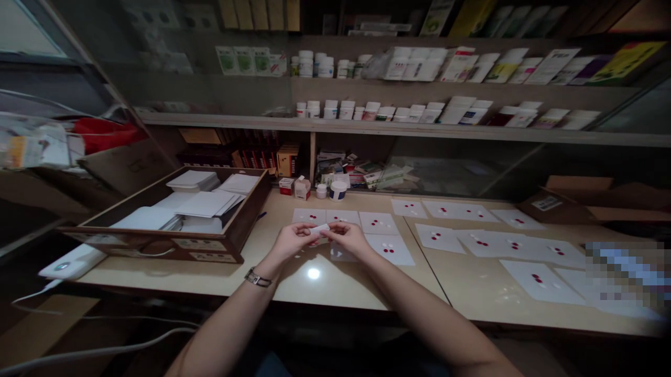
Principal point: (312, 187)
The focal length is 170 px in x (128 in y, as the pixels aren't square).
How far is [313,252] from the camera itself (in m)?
0.406

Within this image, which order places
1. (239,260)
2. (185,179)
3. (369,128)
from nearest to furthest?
(239,260) → (369,128) → (185,179)

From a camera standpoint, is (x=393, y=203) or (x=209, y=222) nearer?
(x=209, y=222)

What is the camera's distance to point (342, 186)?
0.530 metres

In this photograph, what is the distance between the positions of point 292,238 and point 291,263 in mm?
93

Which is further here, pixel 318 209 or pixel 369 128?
pixel 318 209

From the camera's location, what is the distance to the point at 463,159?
0.932 m

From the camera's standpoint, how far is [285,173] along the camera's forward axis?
0.698 meters

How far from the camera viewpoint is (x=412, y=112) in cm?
43.3

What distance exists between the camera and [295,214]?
514 mm

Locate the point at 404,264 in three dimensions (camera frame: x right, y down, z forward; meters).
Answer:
(0.218, 0.243, 0.393)

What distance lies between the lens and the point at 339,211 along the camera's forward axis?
1.765 feet

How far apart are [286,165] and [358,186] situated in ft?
0.995

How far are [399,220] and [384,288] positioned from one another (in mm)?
272

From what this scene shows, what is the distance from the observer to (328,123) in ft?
1.418

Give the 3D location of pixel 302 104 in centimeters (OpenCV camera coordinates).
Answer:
(-2.7, -29.4, 44.5)

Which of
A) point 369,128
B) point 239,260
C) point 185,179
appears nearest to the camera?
point 239,260

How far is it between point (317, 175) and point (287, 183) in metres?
0.164

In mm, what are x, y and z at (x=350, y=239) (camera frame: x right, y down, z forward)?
(77, 139, 334)

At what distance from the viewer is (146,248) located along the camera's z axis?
33.1 cm

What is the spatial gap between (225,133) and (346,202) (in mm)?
569

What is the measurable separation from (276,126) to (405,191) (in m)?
0.541

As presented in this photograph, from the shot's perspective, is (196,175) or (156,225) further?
(196,175)
